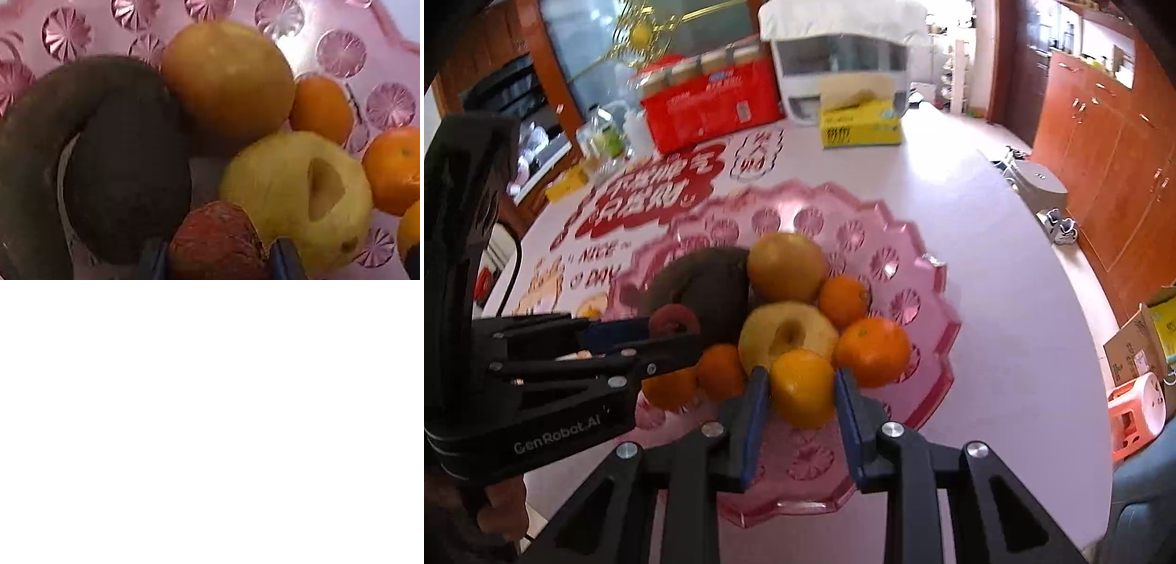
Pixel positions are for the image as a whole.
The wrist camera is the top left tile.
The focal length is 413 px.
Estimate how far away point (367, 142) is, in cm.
22.5
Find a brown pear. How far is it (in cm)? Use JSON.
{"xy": [229, 89], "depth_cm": 17.9}
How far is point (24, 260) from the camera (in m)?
0.139
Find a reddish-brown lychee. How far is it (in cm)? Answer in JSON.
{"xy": [218, 256], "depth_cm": 10.8}
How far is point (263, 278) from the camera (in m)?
0.110
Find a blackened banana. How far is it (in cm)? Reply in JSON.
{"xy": [41, 163], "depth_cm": 15.5}
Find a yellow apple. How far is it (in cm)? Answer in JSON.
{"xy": [296, 190], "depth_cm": 16.5}
